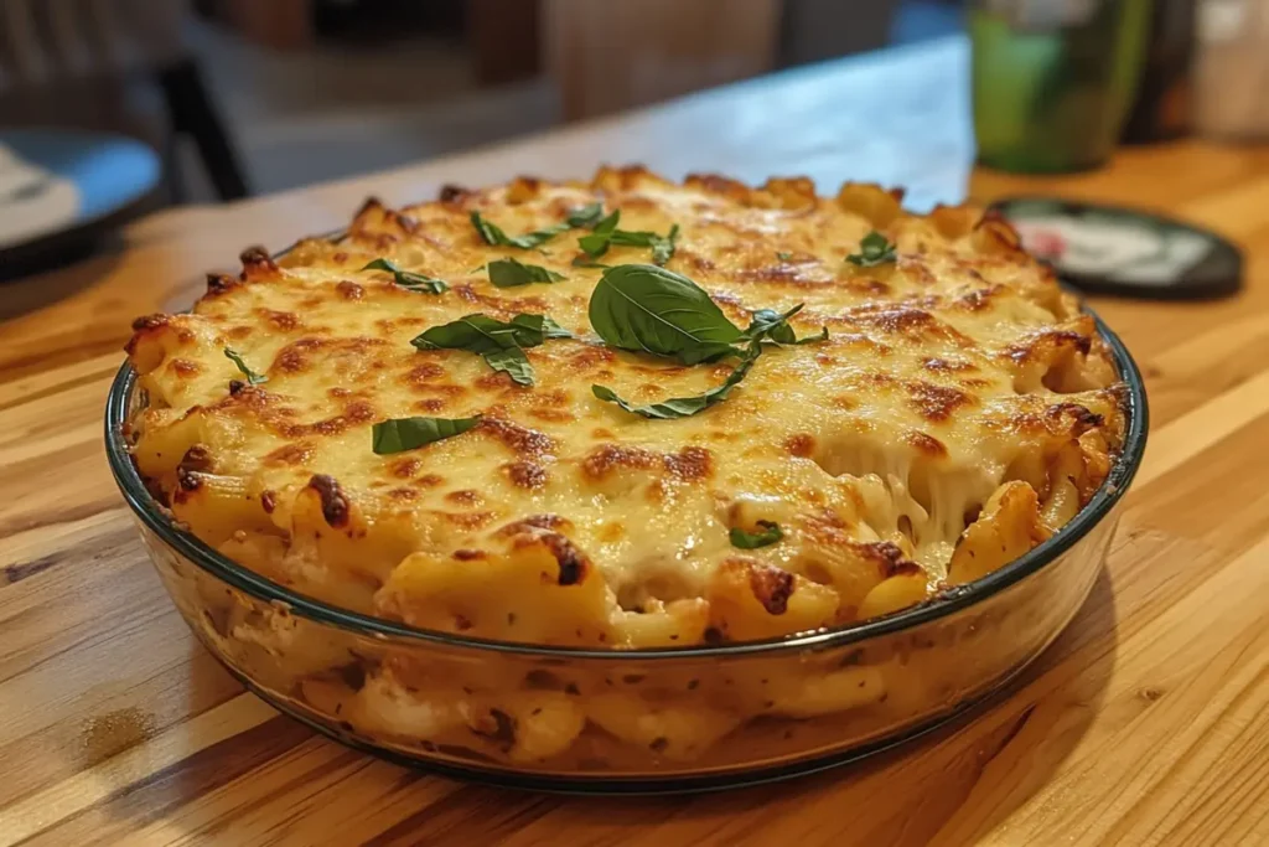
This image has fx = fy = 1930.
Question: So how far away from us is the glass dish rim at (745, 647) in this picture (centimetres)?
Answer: Roughly 41.5 centimetres from the viewpoint.

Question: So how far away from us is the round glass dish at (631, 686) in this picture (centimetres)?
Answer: Roughly 42.3 centimetres from the viewpoint.

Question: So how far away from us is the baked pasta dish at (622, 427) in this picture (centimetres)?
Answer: Roughly 49.7 centimetres from the viewpoint.

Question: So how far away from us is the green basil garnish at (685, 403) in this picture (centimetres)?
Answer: Roughly 50.6 centimetres from the viewpoint.

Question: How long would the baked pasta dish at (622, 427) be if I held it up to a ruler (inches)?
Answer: I'd guess 10.1 inches.

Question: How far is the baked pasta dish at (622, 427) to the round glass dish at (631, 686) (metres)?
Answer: Best guess: 0.093 metres.

